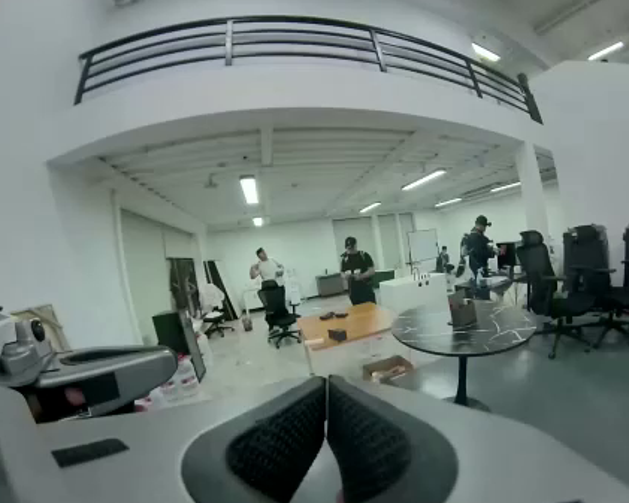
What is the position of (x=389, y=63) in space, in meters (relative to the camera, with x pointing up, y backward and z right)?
(2.059, -2.000, 0.778)

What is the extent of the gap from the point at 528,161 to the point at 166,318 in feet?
17.583

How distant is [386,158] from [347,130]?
3.748 ft

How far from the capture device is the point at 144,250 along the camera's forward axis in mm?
3237

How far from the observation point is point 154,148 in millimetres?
2063

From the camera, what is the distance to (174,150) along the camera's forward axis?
2.207 meters

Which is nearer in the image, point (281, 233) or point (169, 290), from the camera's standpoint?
point (169, 290)

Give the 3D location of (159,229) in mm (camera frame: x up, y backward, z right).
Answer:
(451, -3849, -2940)

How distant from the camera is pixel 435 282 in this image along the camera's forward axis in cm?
464.7

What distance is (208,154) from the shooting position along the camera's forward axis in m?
2.497

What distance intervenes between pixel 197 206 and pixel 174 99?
10.969 ft

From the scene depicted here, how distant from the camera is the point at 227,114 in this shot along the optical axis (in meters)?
1.520

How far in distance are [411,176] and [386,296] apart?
2.664 metres

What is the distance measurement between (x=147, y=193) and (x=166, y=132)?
2030mm

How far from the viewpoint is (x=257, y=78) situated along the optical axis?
151.7 cm

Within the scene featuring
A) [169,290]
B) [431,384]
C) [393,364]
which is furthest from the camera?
[169,290]

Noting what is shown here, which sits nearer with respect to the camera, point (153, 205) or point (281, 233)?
point (153, 205)

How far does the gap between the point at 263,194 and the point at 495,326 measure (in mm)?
4062

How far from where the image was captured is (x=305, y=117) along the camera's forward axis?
5.785 feet

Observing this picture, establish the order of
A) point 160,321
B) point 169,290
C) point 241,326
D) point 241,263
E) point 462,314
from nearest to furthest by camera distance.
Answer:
point 462,314, point 160,321, point 169,290, point 241,326, point 241,263

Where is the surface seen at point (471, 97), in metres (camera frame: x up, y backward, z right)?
(1.797, -1.991, 1.759)

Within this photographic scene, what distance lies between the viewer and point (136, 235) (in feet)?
9.975

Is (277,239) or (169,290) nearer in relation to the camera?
(169,290)
